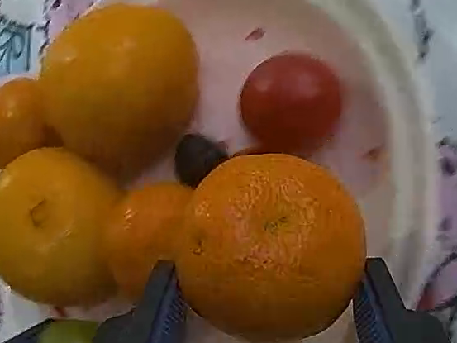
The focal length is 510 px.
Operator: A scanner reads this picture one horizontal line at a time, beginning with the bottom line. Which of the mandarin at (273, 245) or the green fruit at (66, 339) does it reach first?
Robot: The green fruit.
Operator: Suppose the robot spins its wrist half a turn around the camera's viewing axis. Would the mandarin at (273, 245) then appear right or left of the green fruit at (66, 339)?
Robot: Left.
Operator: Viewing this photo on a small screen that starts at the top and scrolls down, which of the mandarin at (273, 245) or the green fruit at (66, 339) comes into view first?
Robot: The mandarin.
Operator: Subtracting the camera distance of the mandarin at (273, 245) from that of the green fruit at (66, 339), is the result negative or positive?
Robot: Positive.
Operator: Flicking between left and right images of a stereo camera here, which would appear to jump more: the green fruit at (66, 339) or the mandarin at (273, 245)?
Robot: The mandarin.
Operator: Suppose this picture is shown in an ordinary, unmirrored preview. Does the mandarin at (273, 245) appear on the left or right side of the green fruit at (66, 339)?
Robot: Right.
